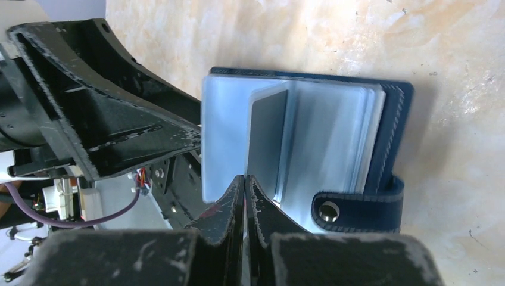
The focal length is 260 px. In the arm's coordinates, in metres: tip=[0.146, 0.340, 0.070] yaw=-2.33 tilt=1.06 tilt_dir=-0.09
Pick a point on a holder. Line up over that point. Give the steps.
Holder: at (334, 131)
Going straight down, the gripper lands at: (294, 169)
Offset right in the image ≈ 0.031 m
Offset up in the image ≈ 0.028 m
Image right, in the arm's axes = (cos(yaw), sin(yaw)) = (cos(-2.33), sin(-2.33)) = (-0.688, -0.725)
Image up, in the arm's axes = (-sin(yaw), cos(yaw)) = (0.725, -0.688)
Move = offset right × image right + offset up × image up = 0.031 × (-0.688, -0.725) + 0.028 × (0.725, -0.688) = (-0.001, -0.042) m
Goal = tip + move = (0.146, 0.340) + (-0.001, -0.042) = (0.145, 0.298) m
Length of the move = √((-0.001)² + (-0.042)²) = 0.042 m
Lined up to begin with (within 0.02 m)? 0.042 ≥ 0.02, so no
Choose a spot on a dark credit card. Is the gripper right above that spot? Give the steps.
Dark credit card: at (267, 140)
Going straight down, the gripper lands at: (294, 169)
Offset right in the image ≈ 0.000 m
Offset up in the image ≈ 0.022 m
Image right, in the arm's axes = (cos(yaw), sin(yaw)) = (cos(-2.33), sin(-2.33)) = (-0.688, -0.725)
Image up, in the arm's axes = (-sin(yaw), cos(yaw)) = (0.725, -0.688)
Move = offset right × image right + offset up × image up = 0.000 × (-0.688, -0.725) + 0.022 × (0.725, -0.688) = (0.016, -0.015) m
Goal = tip + move = (0.146, 0.340) + (0.016, -0.015) = (0.162, 0.325) m
Length of the move = √(0.016² + (-0.015)²) = 0.022 m
Lined up (within 0.02 m)? 0.022 ≥ 0.02, so no
